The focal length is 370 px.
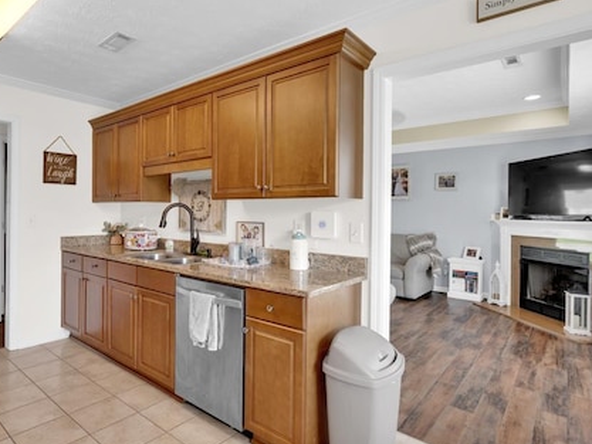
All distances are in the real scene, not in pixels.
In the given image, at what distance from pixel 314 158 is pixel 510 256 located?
14.1 ft

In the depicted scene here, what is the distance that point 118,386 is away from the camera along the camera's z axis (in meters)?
2.65

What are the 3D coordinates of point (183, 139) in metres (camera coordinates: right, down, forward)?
(-0.90, -0.65, 2.84)

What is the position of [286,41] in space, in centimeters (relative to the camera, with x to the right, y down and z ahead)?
(-9, -127, 258)

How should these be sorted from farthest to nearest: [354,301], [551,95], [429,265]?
[429,265] > [551,95] > [354,301]

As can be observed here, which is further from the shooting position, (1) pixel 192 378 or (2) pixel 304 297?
(1) pixel 192 378

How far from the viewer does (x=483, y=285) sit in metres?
5.83

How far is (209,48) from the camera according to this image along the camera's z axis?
269 centimetres

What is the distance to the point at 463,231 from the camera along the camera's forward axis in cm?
608

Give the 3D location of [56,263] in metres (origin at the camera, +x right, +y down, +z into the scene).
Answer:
(-2.43, 0.42, 3.49)

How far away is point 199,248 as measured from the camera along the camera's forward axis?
10.6 ft

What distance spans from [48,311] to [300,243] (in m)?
2.77

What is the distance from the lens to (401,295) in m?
5.72

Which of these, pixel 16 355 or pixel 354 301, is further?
pixel 16 355

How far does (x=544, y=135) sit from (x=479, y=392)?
12.3 ft

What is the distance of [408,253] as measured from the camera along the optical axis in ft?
19.1

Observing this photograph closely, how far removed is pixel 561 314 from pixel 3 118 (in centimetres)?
639

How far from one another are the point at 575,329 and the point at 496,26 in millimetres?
3859

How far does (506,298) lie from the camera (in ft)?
18.0

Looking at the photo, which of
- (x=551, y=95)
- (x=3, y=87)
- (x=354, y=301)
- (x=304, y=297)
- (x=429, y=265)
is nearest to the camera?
(x=304, y=297)

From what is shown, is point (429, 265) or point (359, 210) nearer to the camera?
point (359, 210)

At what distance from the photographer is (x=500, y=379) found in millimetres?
3192

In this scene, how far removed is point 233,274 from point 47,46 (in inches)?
85.5
